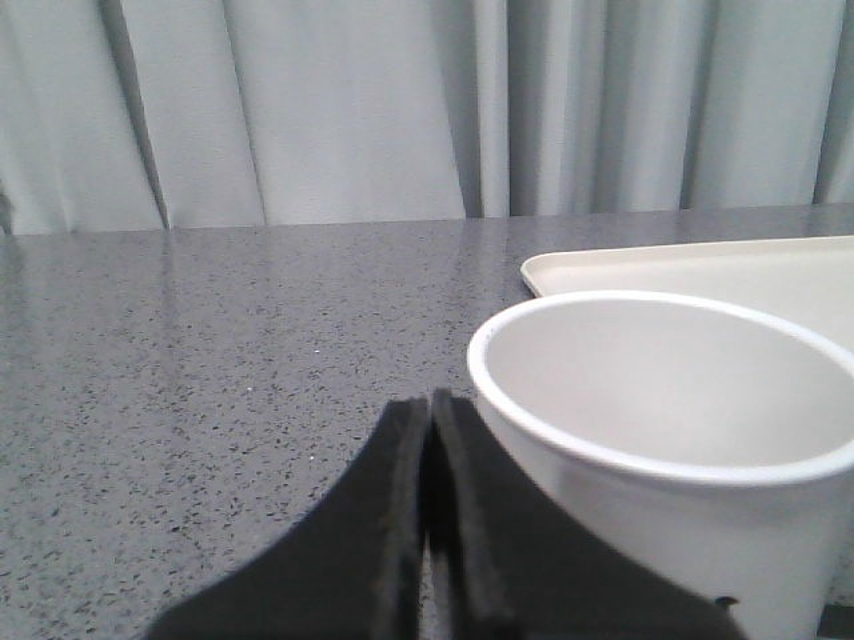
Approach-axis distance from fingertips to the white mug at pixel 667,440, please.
about 7.7 cm

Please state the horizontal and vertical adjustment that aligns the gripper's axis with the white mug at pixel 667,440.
7.5 cm right, 4.2 cm down

